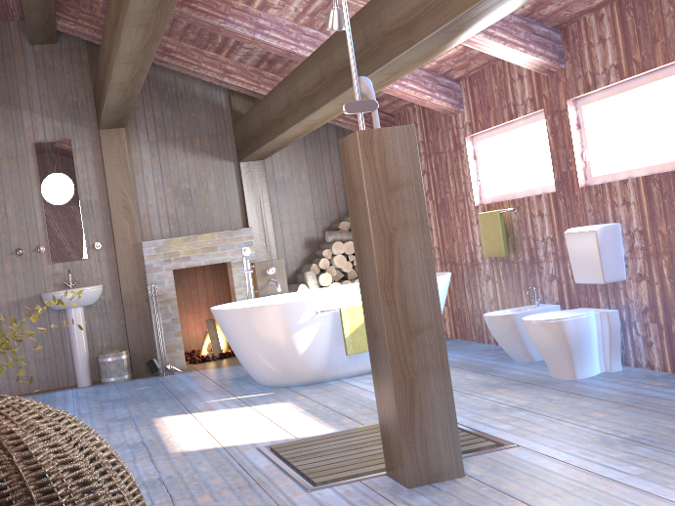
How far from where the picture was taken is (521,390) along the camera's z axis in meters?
5.29

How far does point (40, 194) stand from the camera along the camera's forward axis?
8.33 metres

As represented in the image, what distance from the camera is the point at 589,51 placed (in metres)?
5.49

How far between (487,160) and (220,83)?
2741mm

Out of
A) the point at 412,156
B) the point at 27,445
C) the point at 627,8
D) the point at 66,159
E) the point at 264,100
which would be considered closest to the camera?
the point at 27,445

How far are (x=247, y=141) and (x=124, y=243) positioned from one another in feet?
5.22

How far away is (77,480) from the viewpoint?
2.04 meters

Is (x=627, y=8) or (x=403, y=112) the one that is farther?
(x=403, y=112)

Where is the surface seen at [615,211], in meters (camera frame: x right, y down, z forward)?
(1.72, -0.26, 5.48)

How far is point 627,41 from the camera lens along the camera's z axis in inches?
202

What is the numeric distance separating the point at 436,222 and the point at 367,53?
10.5 ft

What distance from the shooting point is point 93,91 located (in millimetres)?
8451

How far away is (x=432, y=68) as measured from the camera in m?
7.10

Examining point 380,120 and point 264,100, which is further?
point 380,120

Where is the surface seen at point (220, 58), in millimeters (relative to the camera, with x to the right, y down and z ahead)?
(-1122, -1867, 8208)

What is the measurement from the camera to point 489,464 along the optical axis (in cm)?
378

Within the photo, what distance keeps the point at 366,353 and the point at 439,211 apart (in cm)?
198

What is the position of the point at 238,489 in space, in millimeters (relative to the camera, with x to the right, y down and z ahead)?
(-442, 1059, 3881)

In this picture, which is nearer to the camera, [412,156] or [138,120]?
[412,156]

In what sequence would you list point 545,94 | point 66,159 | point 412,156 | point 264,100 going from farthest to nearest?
point 66,159
point 264,100
point 545,94
point 412,156

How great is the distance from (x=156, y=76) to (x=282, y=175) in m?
1.65

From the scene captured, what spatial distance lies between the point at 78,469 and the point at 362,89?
92.4 inches

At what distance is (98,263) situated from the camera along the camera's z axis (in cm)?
848
